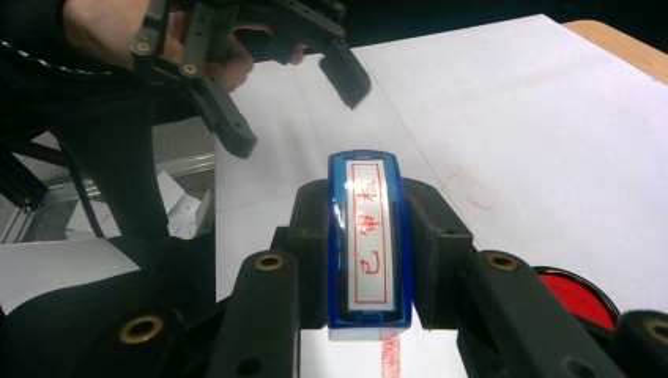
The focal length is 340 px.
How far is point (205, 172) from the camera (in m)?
1.25
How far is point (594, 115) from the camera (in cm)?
35.2
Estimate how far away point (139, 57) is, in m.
0.18
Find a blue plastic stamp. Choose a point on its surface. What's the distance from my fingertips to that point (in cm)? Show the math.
Where the fingertips would meet: pixel (360, 208), depth ~ 11.2 cm
Blue plastic stamp: pixel (369, 279), depth ~ 7.9 cm
Ahead = object depth - fingertip depth = 7.9 - 11.2 = -3.3 cm
Right of the fingertips ~ -0.1 cm
Down from the fingertips ~ 1.4 cm
Straight-line distance = sqrt(ahead**2 + right**2 + down**2) = sqrt((-3.3)**2 + (-0.1)**2 + 1.4**2) = 3.6 cm
